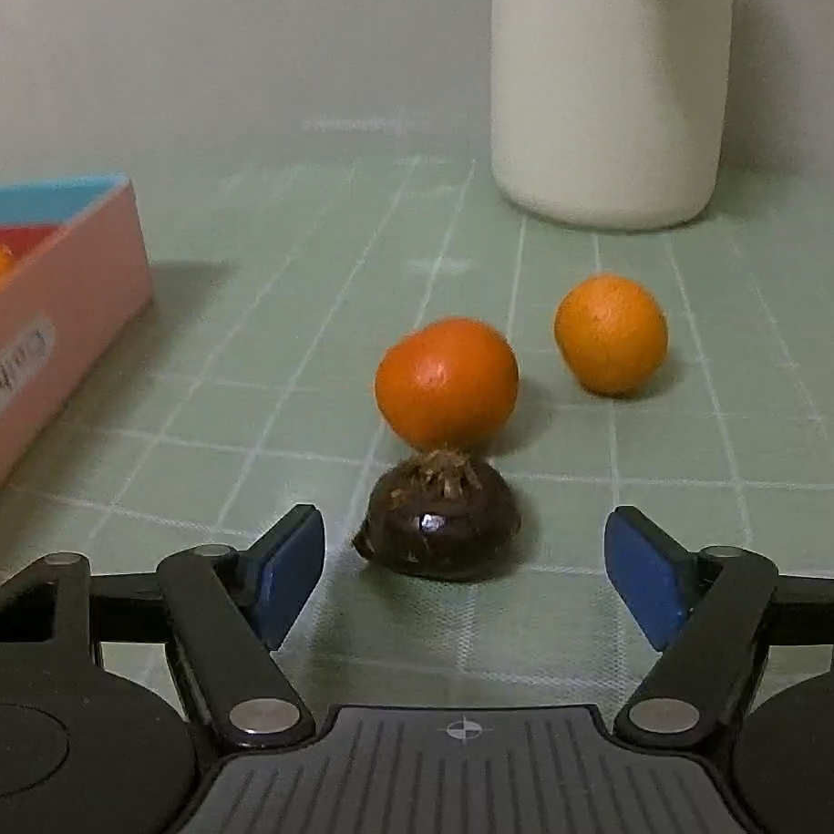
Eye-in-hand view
With equal real widths, which would appear wider in the image: the dark brown round fruit @ (443,517) or the white jug? The dark brown round fruit
If the dark brown round fruit @ (443,517) were moved slightly rightward in the frame, would it get farther from the white jug in the image? No
If the white jug and the dark brown round fruit @ (443,517) swapped places, would the white jug end up closer to the camera than it is now? Yes
If the dark brown round fruit @ (443,517) were nudged slightly to the right in the image, would the gap between it and the white jug in the photo shrink? Yes
